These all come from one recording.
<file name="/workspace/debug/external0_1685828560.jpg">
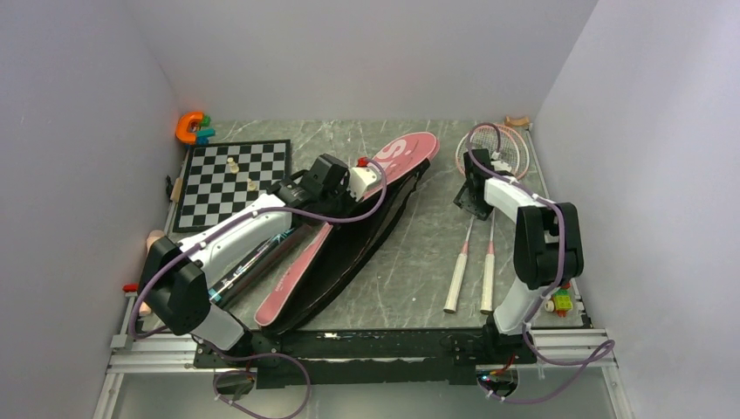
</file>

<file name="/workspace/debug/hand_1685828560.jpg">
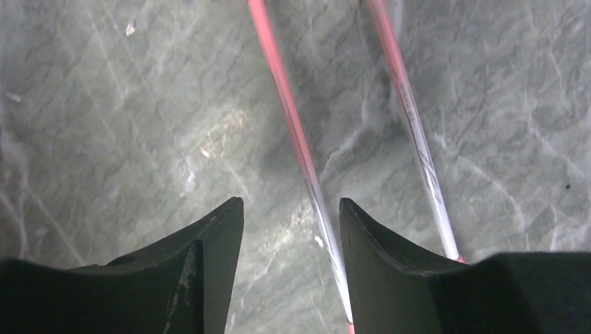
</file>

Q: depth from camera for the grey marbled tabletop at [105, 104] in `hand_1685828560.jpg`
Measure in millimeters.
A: 162 mm
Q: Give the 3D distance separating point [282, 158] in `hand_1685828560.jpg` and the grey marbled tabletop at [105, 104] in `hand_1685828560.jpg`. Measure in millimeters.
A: 100 mm
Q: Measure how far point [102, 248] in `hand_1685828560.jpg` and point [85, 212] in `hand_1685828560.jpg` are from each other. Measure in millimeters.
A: 26 mm
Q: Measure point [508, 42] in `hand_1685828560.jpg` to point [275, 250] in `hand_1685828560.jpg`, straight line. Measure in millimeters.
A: 168 mm
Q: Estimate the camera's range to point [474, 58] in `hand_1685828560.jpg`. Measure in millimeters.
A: 148 mm
